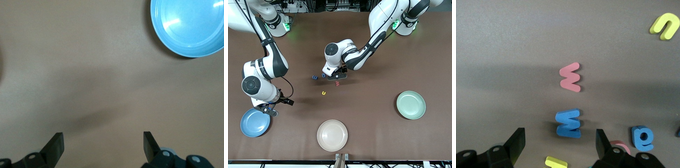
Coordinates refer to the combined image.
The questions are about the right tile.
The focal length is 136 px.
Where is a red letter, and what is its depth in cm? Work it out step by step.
Pixel: (570, 77)
Opposite edges: (569, 64), (570, 90)
Apparent size = sqrt((570 - 569)^2 + (90 - 64)^2) = 26 px
Real size ≈ 3.1 cm
Depth = focal length * real size / apparent size = 136 * 3.1 / 26 = 16.2 cm
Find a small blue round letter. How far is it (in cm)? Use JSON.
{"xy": [643, 138], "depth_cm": 17.5}
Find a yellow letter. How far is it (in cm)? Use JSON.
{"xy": [668, 17], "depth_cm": 14.7}
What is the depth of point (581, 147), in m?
0.187
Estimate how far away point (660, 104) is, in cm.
17.0
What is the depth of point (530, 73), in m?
0.172
